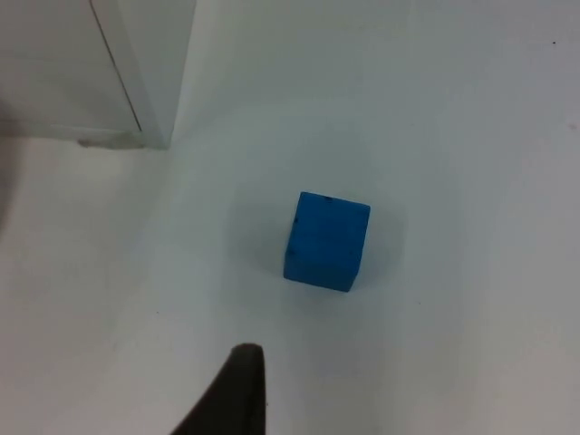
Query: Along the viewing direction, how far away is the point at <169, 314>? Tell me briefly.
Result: From where the picture was taken, the point at <169, 314> is about 39.7 centimeters away.
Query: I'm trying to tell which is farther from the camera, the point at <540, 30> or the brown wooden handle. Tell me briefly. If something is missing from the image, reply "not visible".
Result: not visible
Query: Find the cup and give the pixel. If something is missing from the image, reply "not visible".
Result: not visible
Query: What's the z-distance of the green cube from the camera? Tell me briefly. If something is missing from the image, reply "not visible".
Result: not visible
